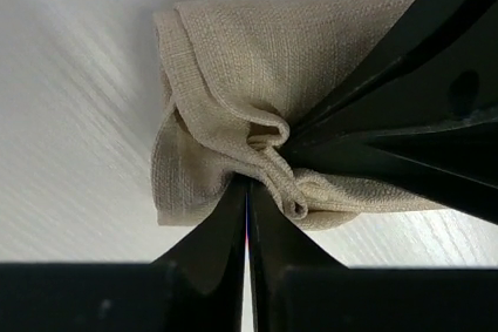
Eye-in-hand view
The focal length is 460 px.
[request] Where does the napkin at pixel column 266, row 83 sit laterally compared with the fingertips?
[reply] 0.3 inches right.
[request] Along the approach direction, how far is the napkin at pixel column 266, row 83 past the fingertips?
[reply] Roughly 0.5 inches.
